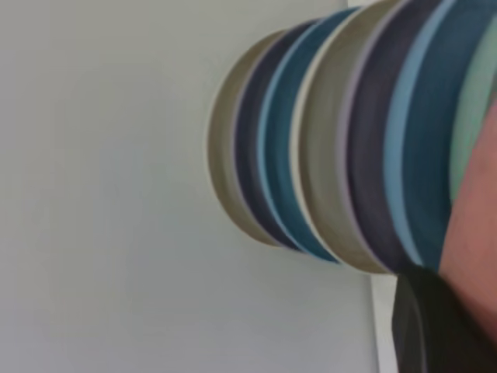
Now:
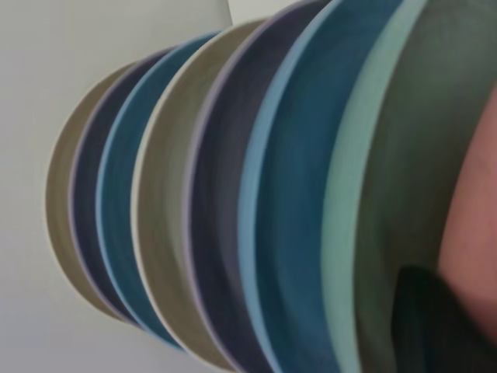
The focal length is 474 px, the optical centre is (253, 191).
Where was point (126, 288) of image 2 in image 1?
[274, 197]
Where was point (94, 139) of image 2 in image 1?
[255, 88]
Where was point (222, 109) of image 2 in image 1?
[375, 57]
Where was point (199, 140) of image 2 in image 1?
[357, 78]
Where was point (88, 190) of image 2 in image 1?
[248, 125]
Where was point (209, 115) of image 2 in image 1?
[365, 61]
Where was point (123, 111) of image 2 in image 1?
[283, 65]
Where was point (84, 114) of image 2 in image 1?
[242, 72]
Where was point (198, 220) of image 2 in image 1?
[351, 134]
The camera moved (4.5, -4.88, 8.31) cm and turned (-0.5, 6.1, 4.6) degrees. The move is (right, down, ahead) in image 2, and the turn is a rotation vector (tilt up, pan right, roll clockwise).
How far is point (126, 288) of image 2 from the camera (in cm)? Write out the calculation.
In image 1: (274, 197)
Lens distortion: small
Corrected for the turn = (274, 197) rotated by (0.5, -6.1, -4.6) degrees = (224, 193)
Disparity in x = 224 - 126 = 98 px
Pixels from centre = 224 - 253 = -29 px
Depth = (focal length * move right - pixels from centre * move ahead) / disparity = (474 * 4.5 - (-29) * 8.31) / 98 = (2133 - (-240.99)) / 98 = 2373.99 / 98 = 24.2 cm
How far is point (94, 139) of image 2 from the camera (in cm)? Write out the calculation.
In image 1: (255, 88)
Lens distortion: small
Corrected for the turn = (255, 88) rotated by (0.5, -6.1, -4.6) degrees = (196, 85)
Disparity in x = 196 - 94 = 102 px
Pixels from centre = 196 - 253 = -57 px
Depth = (focal length * move right - pixels from centre * move ahead) / disparity = (474 * 4.5 - (-57) * 8.31) / 102 = (2133 - (-473.67)) / 102 = 2606.67 / 102 = 25.6 cm
